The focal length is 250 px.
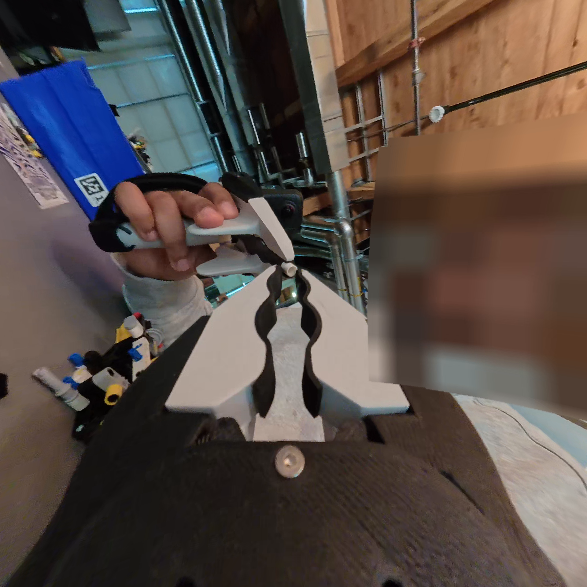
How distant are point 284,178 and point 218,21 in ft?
7.62

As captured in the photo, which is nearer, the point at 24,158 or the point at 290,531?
the point at 290,531

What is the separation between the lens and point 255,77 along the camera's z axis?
4098mm

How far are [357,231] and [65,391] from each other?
3.98 meters

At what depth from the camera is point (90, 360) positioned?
157 millimetres

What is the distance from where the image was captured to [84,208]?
1.224 feet

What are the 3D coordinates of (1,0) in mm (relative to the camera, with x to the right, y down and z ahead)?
(-1626, -1633, 1371)

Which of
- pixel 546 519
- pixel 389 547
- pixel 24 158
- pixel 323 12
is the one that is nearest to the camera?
pixel 389 547

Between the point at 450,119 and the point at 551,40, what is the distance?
71.4 cm

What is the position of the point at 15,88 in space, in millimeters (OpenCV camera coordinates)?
(-342, -252, 303)

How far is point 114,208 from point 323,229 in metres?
3.08

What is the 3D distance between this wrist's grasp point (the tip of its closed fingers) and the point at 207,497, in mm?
120

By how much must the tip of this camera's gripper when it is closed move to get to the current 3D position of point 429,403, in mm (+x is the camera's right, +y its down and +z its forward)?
(36, 44, -87)

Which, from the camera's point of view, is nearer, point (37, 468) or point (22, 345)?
point (37, 468)

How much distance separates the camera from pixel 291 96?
3533 millimetres

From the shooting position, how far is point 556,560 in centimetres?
17.4

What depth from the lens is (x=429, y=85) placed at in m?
2.30

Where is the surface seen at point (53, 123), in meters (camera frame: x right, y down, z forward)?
(-0.318, -0.225, 0.326)

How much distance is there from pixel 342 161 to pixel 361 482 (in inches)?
124.04

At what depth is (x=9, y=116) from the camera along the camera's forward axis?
0.907 ft

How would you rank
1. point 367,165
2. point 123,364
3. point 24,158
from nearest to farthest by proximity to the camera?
1. point 123,364
2. point 24,158
3. point 367,165

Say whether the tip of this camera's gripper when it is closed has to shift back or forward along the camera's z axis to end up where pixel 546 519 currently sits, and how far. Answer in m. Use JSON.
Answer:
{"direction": "forward", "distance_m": 0.041}

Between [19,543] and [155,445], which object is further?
[19,543]

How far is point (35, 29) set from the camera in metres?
1.55

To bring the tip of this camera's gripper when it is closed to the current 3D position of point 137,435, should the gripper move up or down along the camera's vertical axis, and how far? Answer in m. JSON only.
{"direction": "down", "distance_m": 0.048}

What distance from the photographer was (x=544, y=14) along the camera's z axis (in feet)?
5.24

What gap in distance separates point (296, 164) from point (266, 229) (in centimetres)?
442.0
